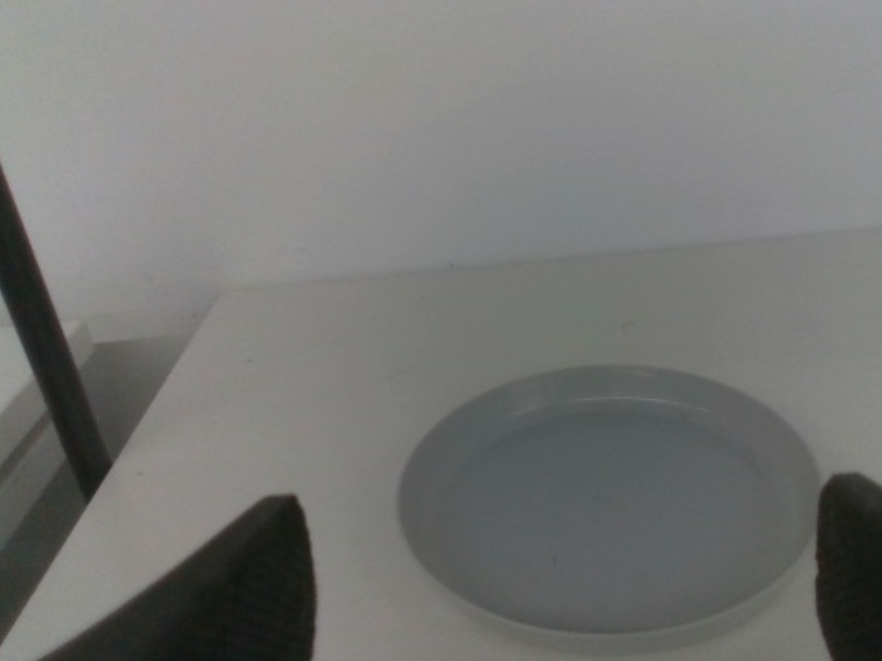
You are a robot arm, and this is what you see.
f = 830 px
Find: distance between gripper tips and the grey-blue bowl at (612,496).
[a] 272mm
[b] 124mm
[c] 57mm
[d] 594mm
[a] 272mm
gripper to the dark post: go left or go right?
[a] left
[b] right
[a] left
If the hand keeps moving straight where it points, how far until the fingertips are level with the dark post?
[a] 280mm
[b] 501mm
[a] 280mm
